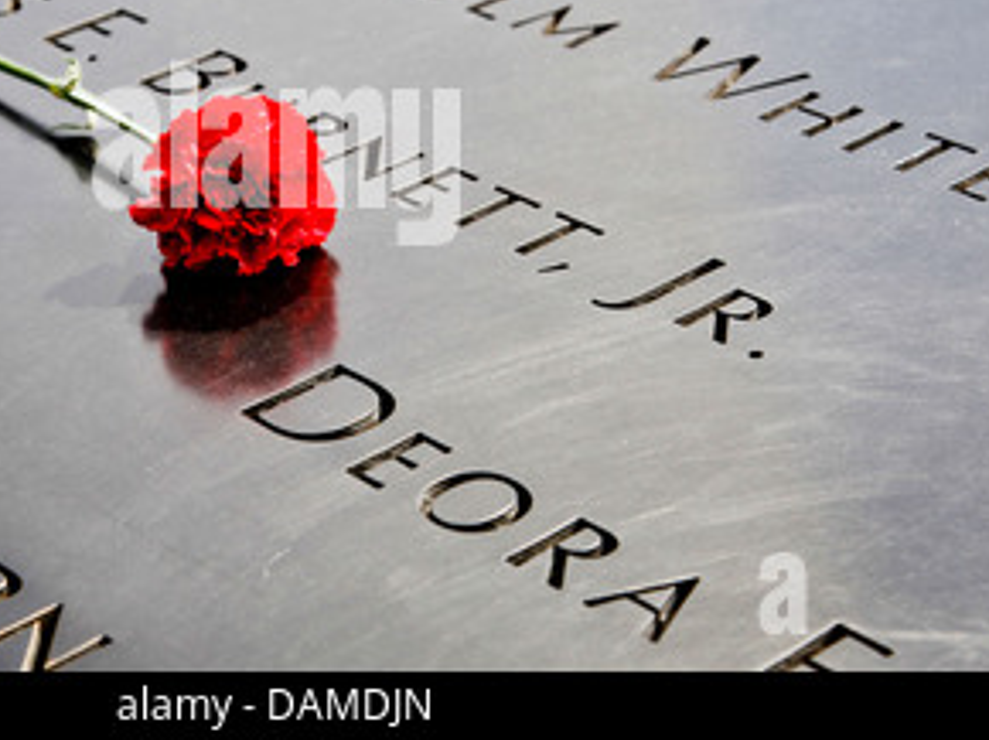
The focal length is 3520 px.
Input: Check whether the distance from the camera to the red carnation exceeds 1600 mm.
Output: no
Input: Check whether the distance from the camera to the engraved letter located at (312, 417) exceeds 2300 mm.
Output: no
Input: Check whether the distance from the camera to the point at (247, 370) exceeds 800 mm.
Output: yes
